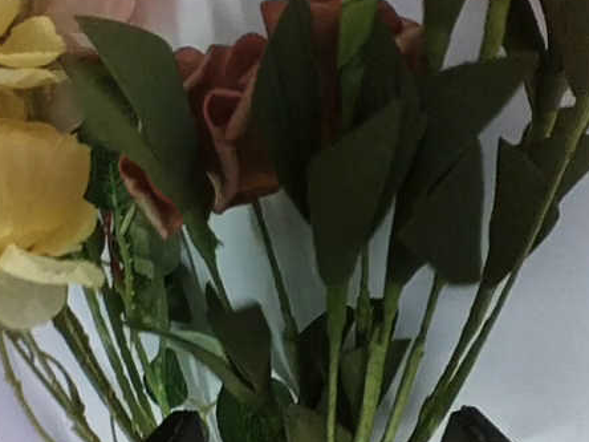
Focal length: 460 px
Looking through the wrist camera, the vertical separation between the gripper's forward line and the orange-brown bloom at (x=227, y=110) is 63 mm up.
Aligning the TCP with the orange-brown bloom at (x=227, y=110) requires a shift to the left.
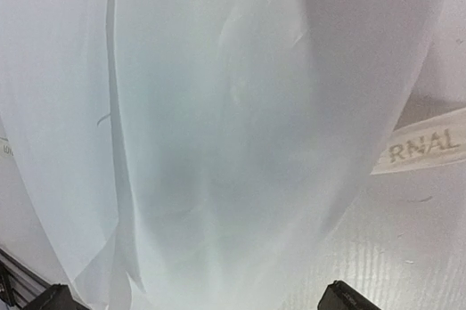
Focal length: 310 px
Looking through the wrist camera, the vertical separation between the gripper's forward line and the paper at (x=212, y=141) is 16 mm up.
